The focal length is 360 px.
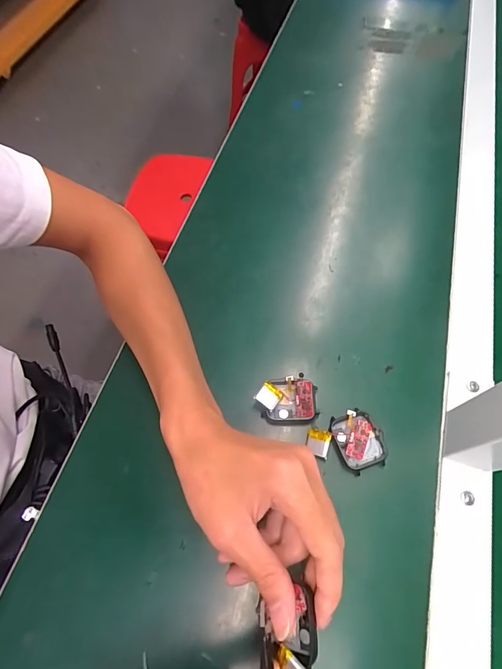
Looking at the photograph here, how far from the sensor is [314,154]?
1.548 ft

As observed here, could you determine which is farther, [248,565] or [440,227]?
[440,227]

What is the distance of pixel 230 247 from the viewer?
1.350ft

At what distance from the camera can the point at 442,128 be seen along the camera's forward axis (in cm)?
47.4

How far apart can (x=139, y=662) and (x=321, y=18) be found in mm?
818

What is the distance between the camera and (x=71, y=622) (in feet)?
0.847

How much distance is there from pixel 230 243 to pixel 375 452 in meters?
0.263

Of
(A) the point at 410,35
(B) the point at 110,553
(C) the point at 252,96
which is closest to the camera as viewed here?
(B) the point at 110,553

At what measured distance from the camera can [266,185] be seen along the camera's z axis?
1.478 ft

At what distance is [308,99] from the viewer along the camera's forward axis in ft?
1.749

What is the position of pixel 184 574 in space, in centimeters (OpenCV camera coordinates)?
(-4.9, 17.9, 27.3)

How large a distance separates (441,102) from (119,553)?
63.1 cm

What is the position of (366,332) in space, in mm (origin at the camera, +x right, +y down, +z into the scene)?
(242, -5, 766)

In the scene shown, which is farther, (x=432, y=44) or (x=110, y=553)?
(x=432, y=44)

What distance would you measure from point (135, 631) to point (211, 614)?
0.176 feet

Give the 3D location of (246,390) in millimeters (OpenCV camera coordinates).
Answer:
(-4, 52, 338)

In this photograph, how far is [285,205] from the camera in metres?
0.434

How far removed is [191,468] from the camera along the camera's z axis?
23.8cm

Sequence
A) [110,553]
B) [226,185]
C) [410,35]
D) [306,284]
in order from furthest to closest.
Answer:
[410,35]
[226,185]
[306,284]
[110,553]

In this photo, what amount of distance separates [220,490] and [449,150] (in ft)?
1.644

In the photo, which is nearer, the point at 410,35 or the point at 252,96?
the point at 252,96

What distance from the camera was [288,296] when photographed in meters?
0.372

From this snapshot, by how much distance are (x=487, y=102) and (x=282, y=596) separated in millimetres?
652
